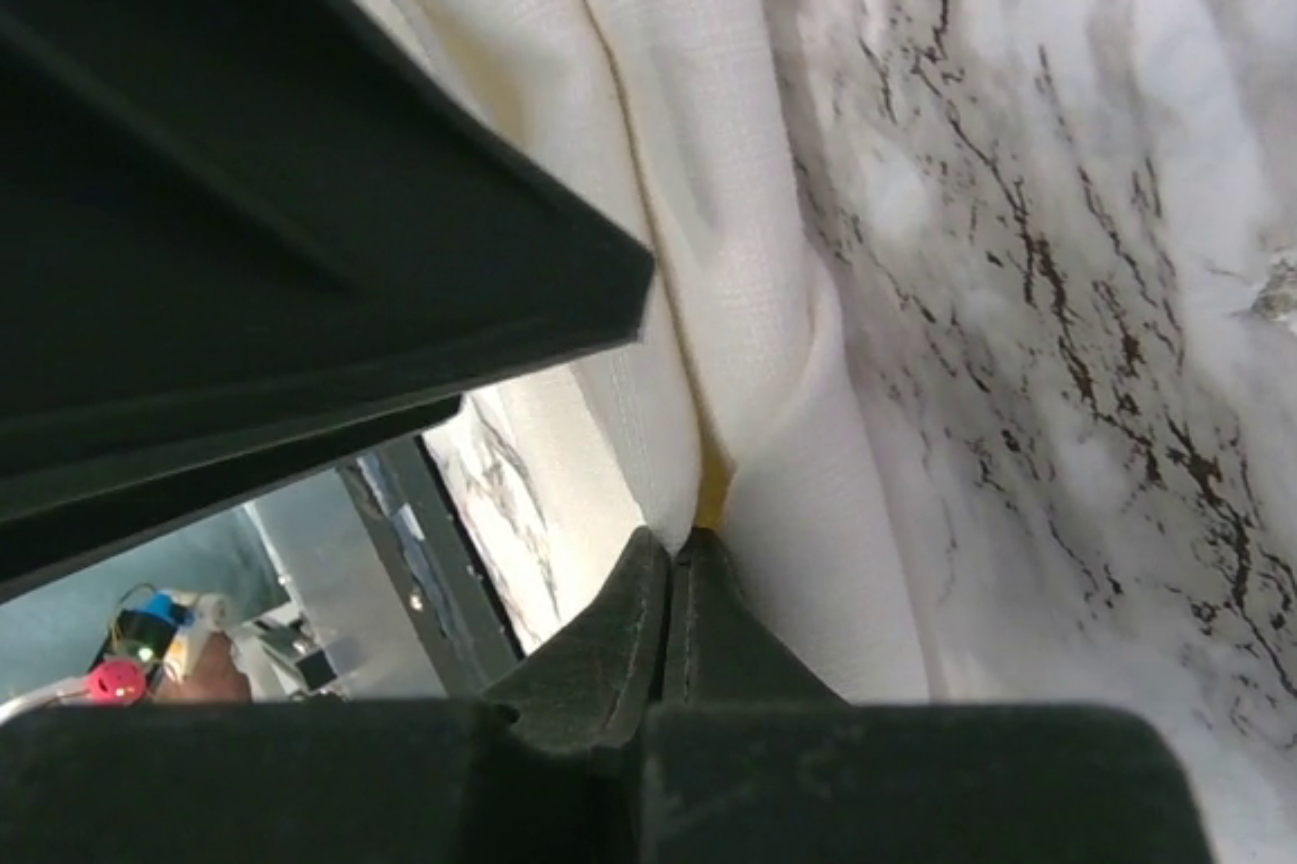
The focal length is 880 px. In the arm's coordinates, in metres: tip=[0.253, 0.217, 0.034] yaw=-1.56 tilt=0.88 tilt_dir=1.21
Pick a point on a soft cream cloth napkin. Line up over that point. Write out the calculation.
Soft cream cloth napkin: at (591, 19)
Going straight down, the gripper lands at: (765, 499)
Error right in the image ≈ -0.017 m
Error up in the image ≈ 0.080 m
Image right, in the arm's axes = (cos(yaw), sin(yaw)) = (cos(-1.56), sin(-1.56)) = (0.011, -1.000)
Image up, in the arm's axes = (-sin(yaw), cos(yaw)) = (1.000, 0.011)
Move = error right · image right + error up · image up = -0.017 · (0.011, -1.000) + 0.080 · (1.000, 0.011) = (0.080, 0.018) m
Goal = tip + move = (0.253, 0.217) + (0.080, 0.018) = (0.333, 0.235) m
Distance to move = √(0.080² + 0.018²) = 0.082 m
Lined up already (within 0.02 m)? 0.082 ≥ 0.02, so no
